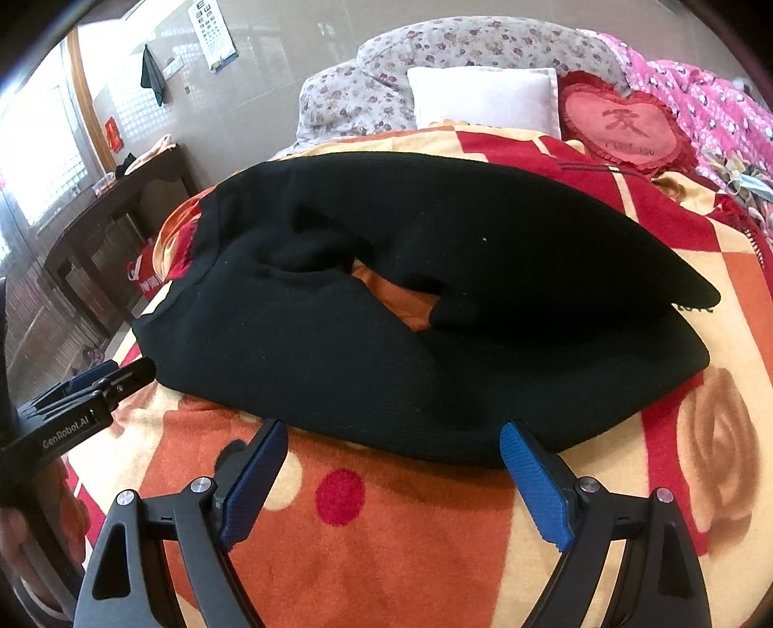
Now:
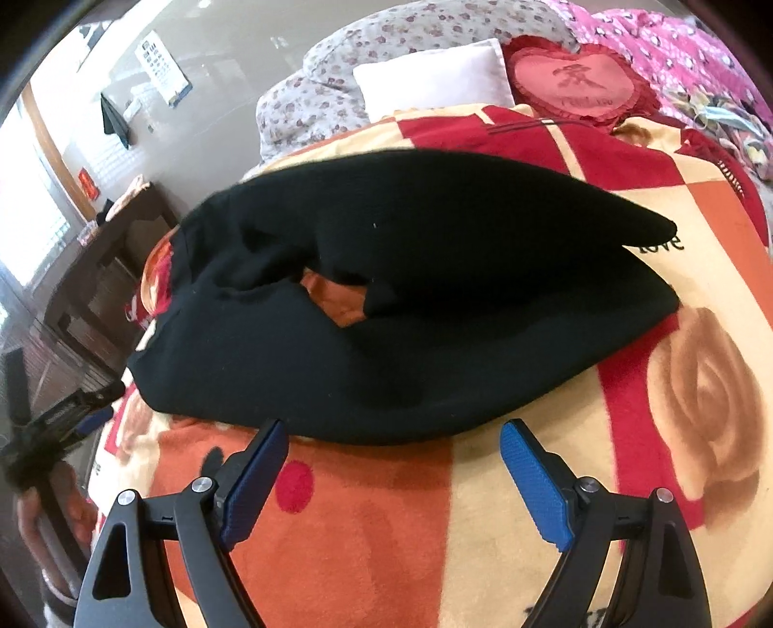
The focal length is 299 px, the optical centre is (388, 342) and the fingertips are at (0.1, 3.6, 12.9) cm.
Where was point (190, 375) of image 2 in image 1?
[214, 355]
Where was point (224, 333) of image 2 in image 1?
[264, 315]
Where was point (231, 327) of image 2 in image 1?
[273, 310]
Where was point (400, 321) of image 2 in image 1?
[465, 338]
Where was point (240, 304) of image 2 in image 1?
[284, 286]
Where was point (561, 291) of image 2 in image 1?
[618, 337]
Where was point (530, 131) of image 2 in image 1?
[597, 175]
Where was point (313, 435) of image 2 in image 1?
[368, 444]
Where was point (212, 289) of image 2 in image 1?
[248, 264]
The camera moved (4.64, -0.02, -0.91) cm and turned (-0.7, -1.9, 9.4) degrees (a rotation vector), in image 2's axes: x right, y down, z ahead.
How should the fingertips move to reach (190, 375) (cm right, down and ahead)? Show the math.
Match in image 1: (214, 355)
Lens distortion: too large to triangulate
Depth by eye: about 21.3 cm
Right of the camera: about -16.9 cm
Down from the camera: about 2.8 cm
Offset = (right, down, depth) - fingertips = (-16.9, 2.8, 21.3) - (0.1, 3.6, 12.9) = (-17.0, -0.8, 8.4) cm
Would closing now pinch that exact spot? no
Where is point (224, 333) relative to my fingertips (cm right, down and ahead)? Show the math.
Match in image 1: (264, 315)
Lens distortion: too large to triangulate
Depth by eye: about 21.9 cm
Right of the camera: about -13.4 cm
Down from the camera: about -0.8 cm
Offset = (right, down, depth) - fingertips = (-13.4, -0.8, 21.9) - (0.1, 3.6, 12.9) = (-13.5, -4.4, 9.0) cm
Would closing now pinch that exact spot? no
